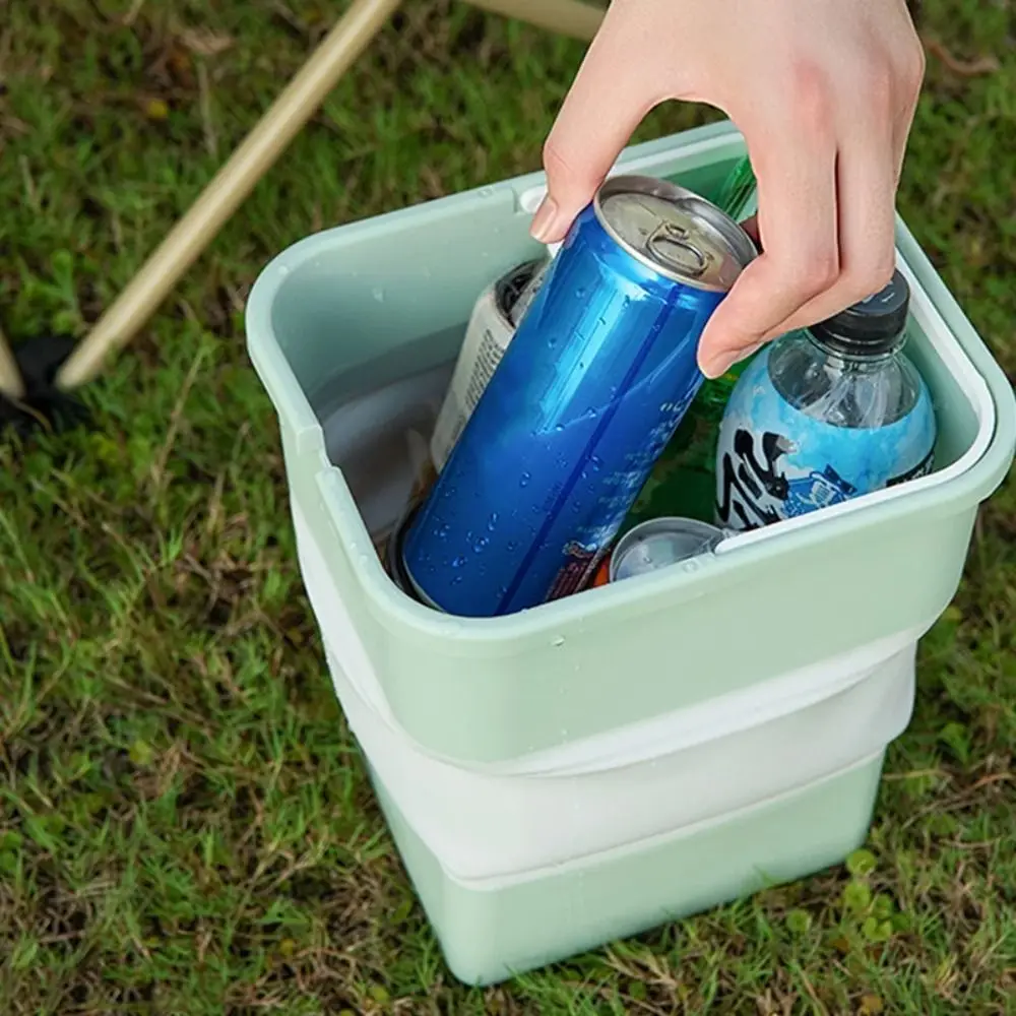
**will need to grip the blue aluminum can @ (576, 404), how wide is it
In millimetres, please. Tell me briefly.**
56 millimeters, roughly.

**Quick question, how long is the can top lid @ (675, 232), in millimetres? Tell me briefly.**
Approximately 50 millimeters.

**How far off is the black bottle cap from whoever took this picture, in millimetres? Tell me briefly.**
The black bottle cap sits about 780 millimeters away.

